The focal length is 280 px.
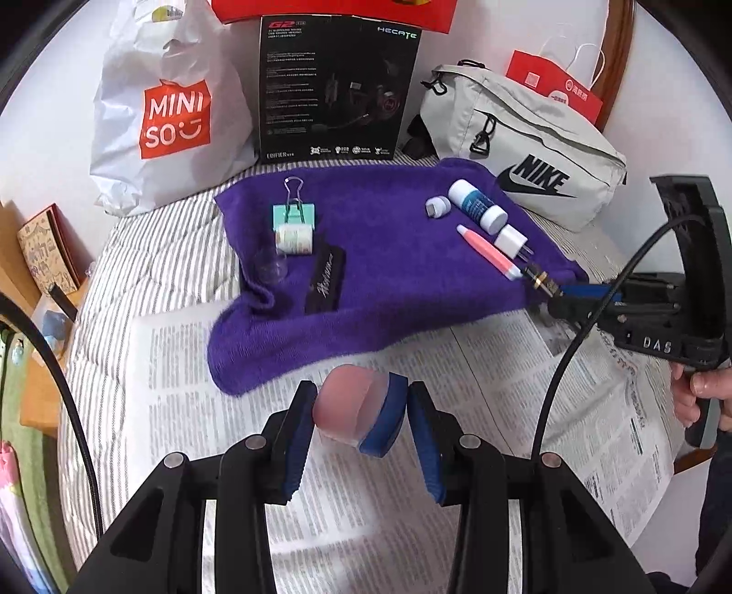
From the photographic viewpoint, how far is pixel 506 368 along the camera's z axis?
0.691 feet

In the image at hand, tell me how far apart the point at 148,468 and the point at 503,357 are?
0.289 m

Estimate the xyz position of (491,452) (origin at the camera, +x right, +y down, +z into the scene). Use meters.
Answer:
(0.038, 0.040, 0.070)

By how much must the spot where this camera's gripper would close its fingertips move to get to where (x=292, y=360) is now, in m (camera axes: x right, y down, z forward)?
(-0.046, -0.006, 0.053)

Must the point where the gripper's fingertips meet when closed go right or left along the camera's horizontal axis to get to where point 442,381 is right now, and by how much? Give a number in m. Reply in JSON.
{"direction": "right", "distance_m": 0.060}

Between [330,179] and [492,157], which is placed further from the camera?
[492,157]

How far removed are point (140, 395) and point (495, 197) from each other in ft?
1.478

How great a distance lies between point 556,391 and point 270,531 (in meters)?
0.234

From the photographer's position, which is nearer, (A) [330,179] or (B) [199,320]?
(B) [199,320]

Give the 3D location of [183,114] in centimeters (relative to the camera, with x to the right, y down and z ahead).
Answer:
(-18.5, -21.1, 18.8)

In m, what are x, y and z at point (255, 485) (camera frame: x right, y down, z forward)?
(-0.028, 0.044, 0.061)

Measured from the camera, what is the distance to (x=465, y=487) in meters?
0.063

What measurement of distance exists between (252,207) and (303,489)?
247mm

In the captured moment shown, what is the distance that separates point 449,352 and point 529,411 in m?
0.085

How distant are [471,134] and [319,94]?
0.220 metres

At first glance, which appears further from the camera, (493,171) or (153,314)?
(493,171)

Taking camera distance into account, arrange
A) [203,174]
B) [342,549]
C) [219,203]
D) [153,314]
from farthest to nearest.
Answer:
1. [203,174]
2. [219,203]
3. [153,314]
4. [342,549]

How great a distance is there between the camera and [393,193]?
12.72 inches

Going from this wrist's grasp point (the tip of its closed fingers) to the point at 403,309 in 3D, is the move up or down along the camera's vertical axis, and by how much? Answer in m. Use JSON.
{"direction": "up", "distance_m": 0.040}

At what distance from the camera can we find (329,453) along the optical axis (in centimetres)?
16.1

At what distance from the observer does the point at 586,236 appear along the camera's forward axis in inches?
15.34

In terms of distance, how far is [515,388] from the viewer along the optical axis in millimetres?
201

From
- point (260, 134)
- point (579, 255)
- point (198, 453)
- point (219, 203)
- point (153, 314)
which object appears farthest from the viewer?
point (579, 255)

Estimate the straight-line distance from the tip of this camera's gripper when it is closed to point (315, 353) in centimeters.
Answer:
6.7

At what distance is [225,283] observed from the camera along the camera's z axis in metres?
0.228

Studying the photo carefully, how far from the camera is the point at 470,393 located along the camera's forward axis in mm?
195

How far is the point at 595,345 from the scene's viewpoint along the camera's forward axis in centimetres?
23.6
